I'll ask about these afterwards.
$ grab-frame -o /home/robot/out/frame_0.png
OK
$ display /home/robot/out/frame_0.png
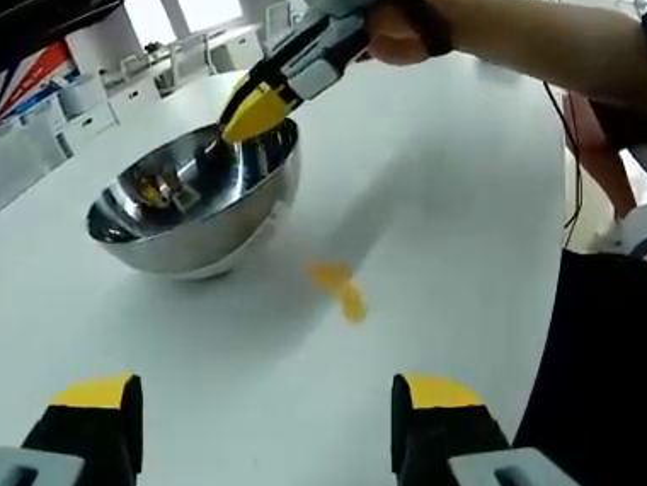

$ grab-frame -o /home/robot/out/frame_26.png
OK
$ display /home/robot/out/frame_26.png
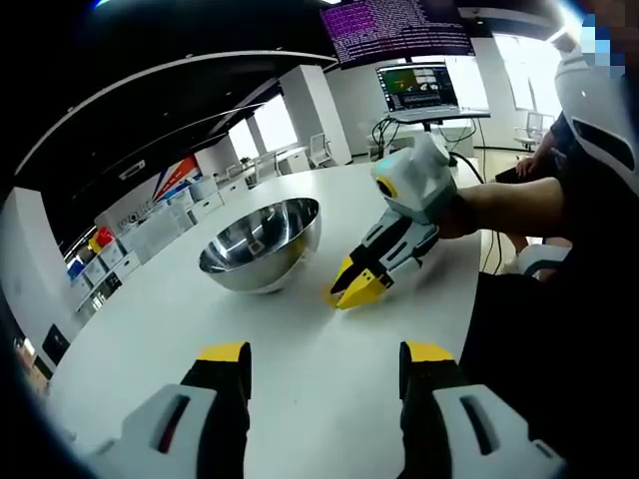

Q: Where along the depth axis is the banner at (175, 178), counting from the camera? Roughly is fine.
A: 560 cm
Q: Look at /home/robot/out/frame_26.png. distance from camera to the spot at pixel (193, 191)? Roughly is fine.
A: 208 cm
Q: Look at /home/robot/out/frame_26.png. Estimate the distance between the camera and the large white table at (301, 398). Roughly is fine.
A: 16 cm
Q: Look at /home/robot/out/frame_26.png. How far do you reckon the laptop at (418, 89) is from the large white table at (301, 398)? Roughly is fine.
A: 104 cm
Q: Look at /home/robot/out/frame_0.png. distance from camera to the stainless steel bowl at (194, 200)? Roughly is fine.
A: 35 cm
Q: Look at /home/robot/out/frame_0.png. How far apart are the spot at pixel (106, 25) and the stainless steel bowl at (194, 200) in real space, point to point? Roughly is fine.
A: 718 cm
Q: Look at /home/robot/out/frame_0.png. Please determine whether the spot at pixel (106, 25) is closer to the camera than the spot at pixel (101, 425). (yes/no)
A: no
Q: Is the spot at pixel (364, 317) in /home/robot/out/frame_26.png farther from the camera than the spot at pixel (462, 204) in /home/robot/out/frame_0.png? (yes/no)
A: no
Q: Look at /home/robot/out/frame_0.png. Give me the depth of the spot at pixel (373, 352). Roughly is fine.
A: 22 cm
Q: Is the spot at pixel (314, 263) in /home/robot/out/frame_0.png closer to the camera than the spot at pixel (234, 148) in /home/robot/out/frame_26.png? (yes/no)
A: yes
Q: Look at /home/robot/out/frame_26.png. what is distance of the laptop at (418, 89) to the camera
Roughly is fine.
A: 66 cm
